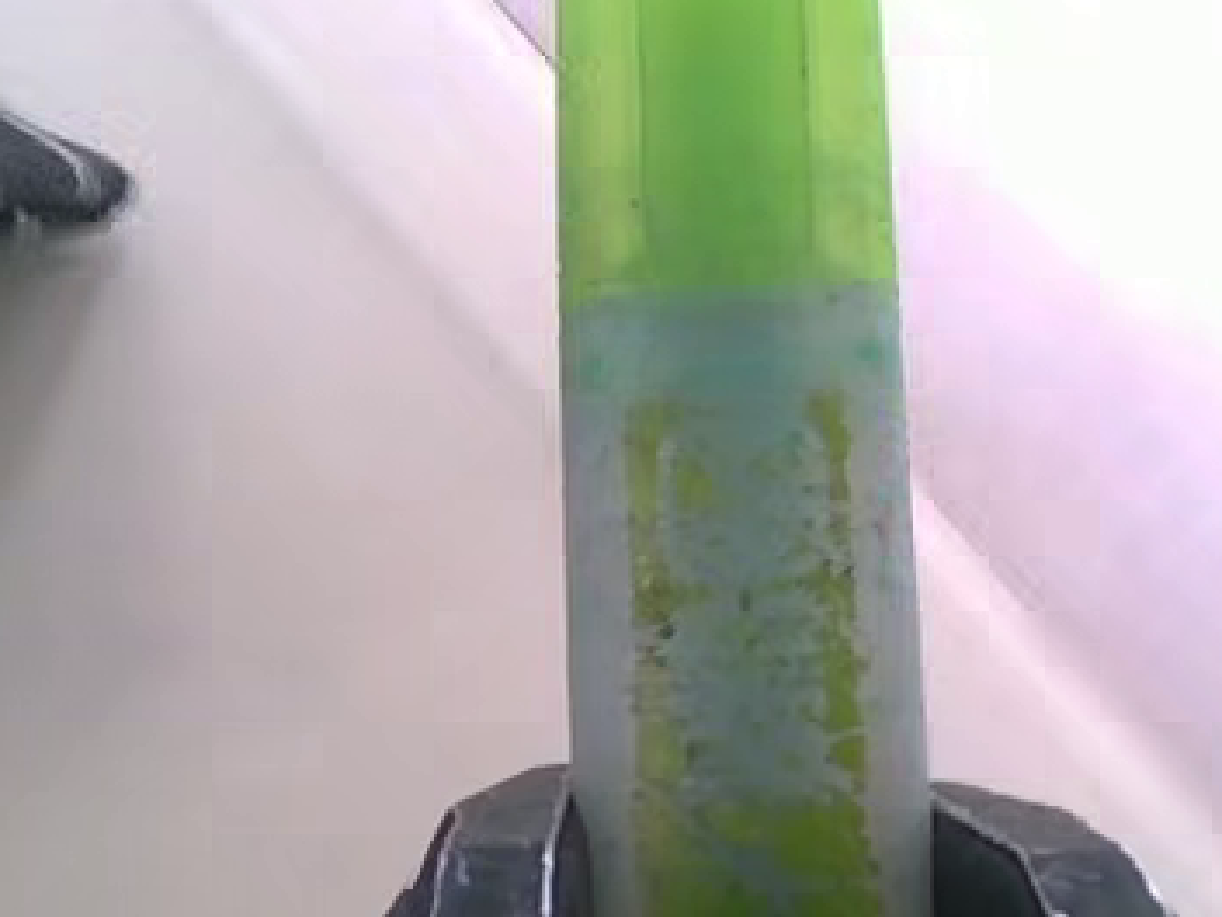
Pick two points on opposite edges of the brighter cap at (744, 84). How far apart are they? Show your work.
True span: about 2.2 cm
Edges: (559, 94), (878, 77)
Span in the image = sqrt((878 - 559)^2 + (94 - 77)^2) = 319 px
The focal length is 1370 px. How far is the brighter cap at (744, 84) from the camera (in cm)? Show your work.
Depth = focal length * true span / span in the image = 1370 * 2.2 / 319 = 9.4 cm
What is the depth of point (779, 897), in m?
0.085
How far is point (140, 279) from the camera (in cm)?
19.3
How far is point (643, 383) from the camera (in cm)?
9.0
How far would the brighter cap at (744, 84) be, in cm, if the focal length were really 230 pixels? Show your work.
Depth = focal length * true span / span in the image = 230 * 2.2 / 319 = 1.6 cm
